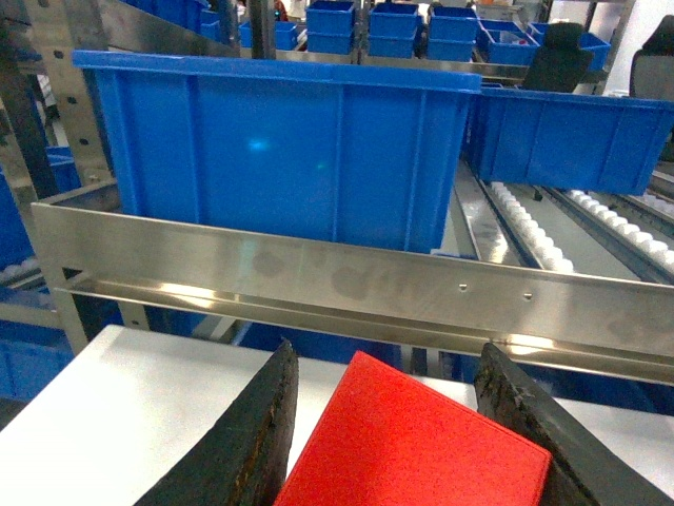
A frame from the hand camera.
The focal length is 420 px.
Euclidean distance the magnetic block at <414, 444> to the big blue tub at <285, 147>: 33 cm
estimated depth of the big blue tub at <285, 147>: 37 cm
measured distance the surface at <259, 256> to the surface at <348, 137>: 14 cm
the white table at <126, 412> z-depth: 44 cm
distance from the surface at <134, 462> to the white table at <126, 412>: 6 cm
